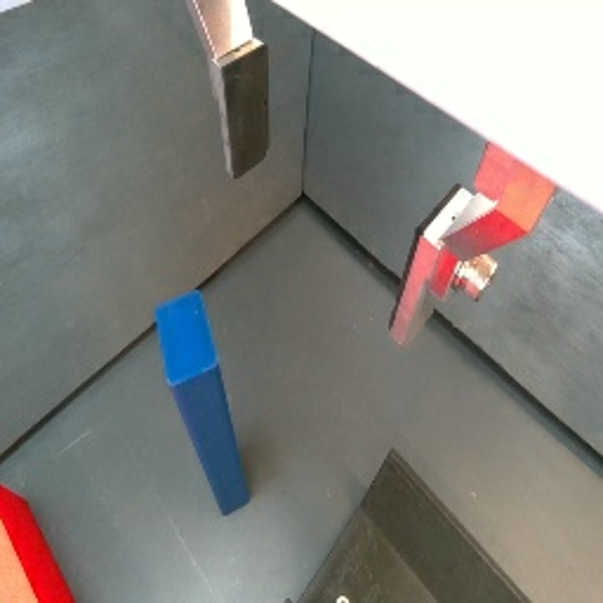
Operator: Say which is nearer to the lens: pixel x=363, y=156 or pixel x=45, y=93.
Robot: pixel x=45, y=93
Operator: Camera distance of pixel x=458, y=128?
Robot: 31.8 centimetres
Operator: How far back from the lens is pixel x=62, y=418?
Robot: 29.8 centimetres
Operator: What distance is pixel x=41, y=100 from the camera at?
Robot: 28.0 centimetres
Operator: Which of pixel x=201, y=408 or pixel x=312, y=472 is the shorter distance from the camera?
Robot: pixel x=201, y=408
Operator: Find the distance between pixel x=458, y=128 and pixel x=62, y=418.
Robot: 38.0 centimetres
